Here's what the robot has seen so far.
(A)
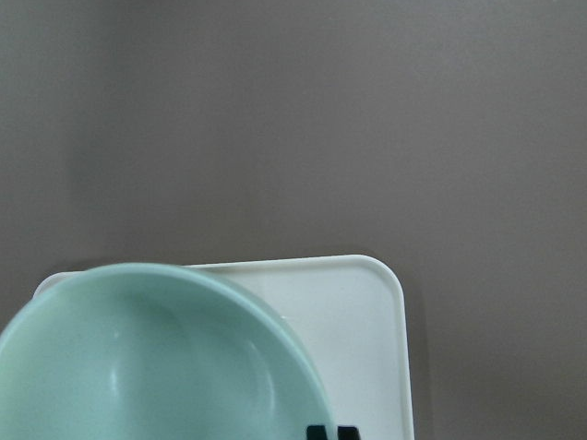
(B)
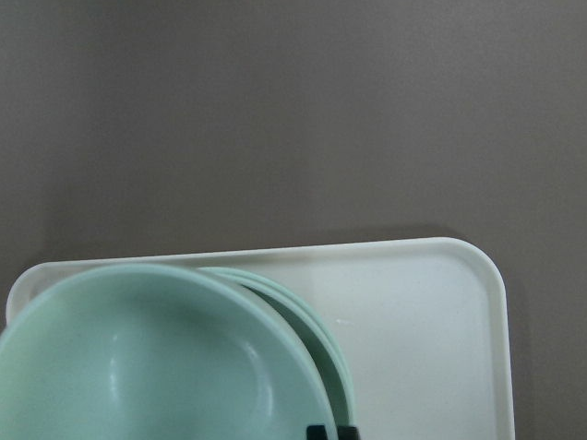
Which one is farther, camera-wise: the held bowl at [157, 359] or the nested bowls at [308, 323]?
the nested bowls
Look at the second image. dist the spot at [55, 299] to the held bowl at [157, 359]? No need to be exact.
roughly 54mm
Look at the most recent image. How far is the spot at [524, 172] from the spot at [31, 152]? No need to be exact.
roughly 309mm
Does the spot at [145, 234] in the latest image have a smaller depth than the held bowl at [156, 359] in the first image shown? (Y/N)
N
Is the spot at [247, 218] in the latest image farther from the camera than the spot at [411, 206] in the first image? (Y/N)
N
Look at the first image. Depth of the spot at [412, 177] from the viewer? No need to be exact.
roughly 321mm
